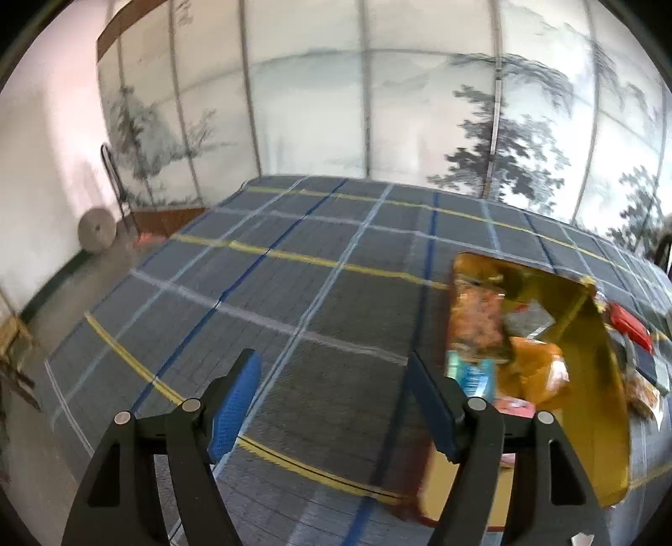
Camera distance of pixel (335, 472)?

13.8 centimeters, roughly.

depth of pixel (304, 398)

Looks like 18.3 centimeters.

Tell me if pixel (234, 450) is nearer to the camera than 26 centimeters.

yep

